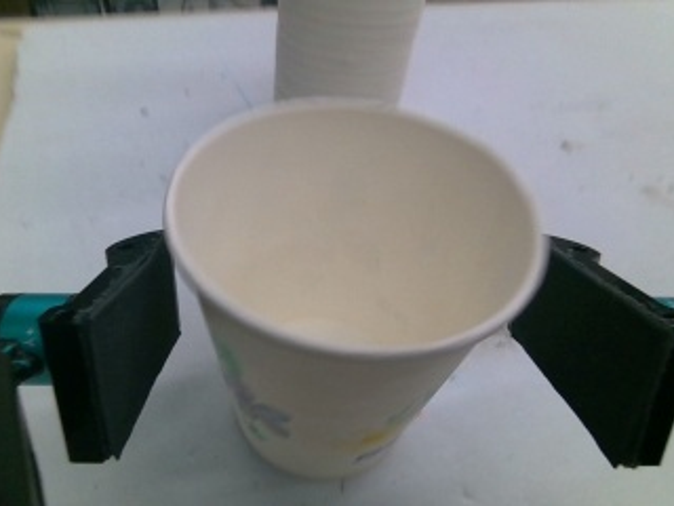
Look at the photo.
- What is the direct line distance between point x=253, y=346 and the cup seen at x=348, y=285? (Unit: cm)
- 7.4 cm
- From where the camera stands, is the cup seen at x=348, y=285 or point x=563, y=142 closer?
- The cup seen at x=348, y=285
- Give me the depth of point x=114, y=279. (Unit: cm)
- 7.8 cm
